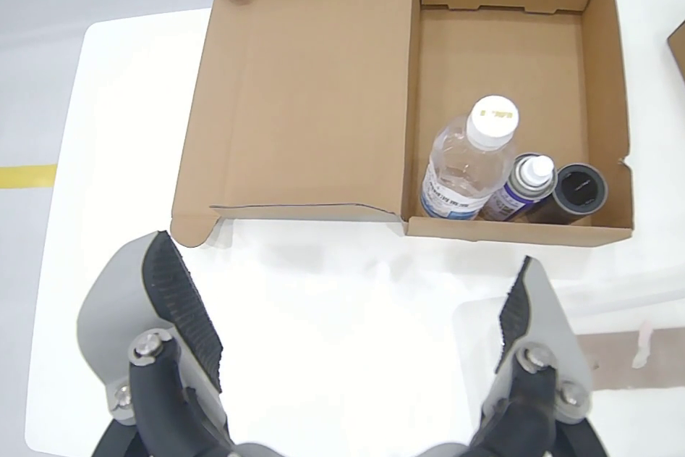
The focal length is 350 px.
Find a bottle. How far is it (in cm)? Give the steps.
Location: (471, 159)
Opposite edges: (432, 147), (510, 168)
Span in pixels = √((510 - 432)² + (168 - 147)²) = 81 px
True span ≈ 6.1 cm
Distance = focal length · true span / span in pixels = 350 · 6.1 / 81 = 26.4 cm
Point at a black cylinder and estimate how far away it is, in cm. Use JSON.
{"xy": [580, 191], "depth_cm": 33.0}
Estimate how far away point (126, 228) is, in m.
0.432
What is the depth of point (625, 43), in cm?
41.0
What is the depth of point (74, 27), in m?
1.458
